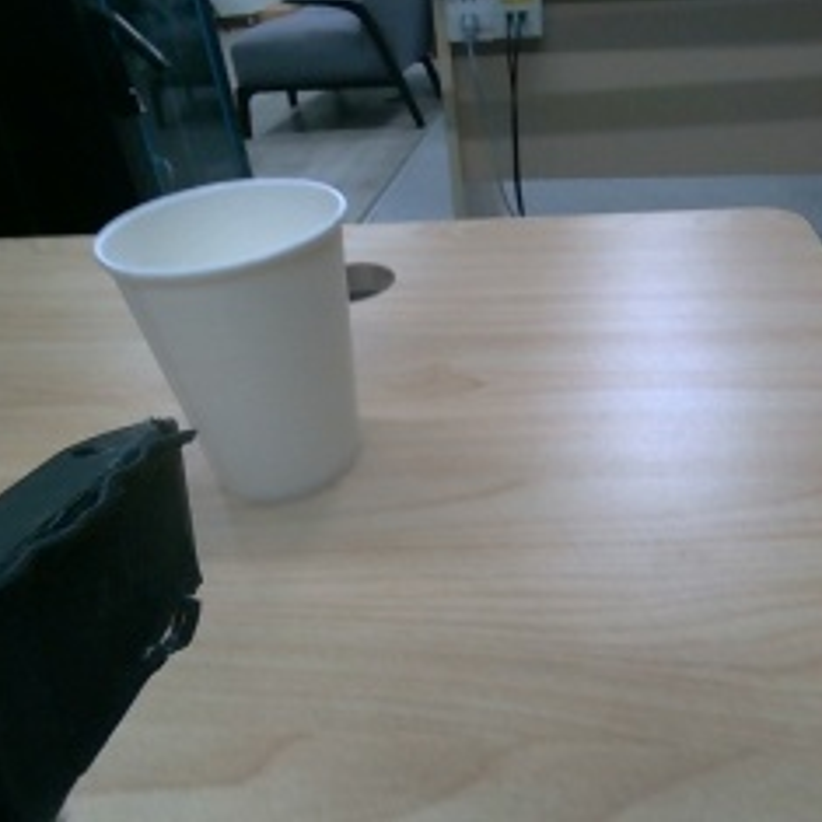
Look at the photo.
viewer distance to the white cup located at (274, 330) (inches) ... 8.7
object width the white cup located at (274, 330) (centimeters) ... 5.9
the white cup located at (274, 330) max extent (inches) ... 4.1
